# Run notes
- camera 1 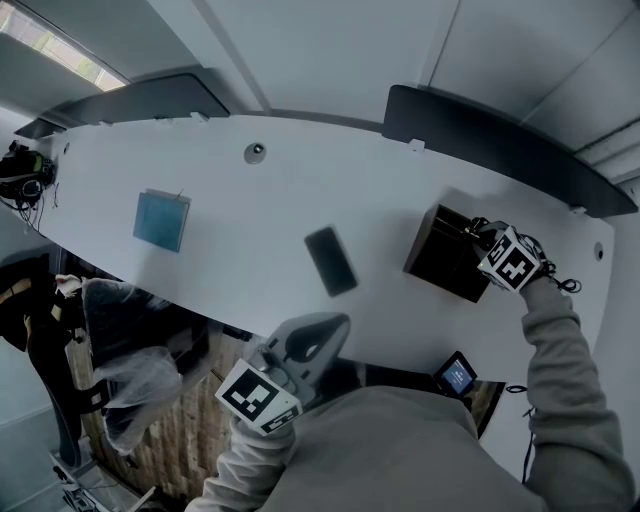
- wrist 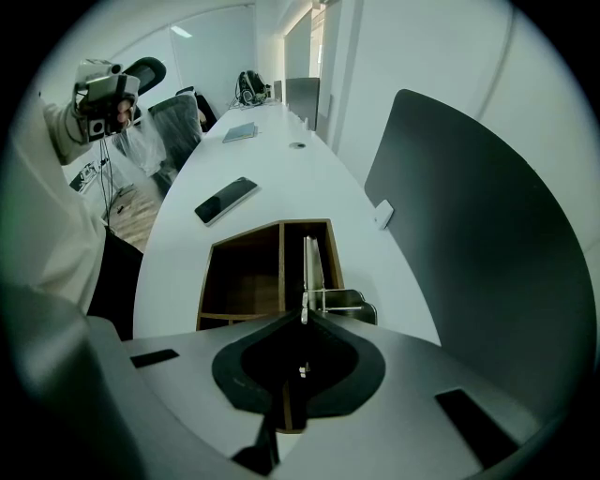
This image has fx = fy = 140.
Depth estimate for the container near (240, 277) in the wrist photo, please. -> 9.0 inches
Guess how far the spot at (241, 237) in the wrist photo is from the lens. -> 6.8 inches
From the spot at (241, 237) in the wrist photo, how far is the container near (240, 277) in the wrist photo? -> 3.6 inches
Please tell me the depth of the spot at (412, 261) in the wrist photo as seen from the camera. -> 9.0 inches
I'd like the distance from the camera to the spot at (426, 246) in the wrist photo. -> 7.6 inches
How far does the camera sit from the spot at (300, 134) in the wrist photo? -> 22.8 inches
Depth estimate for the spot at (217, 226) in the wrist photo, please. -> 11.5 inches
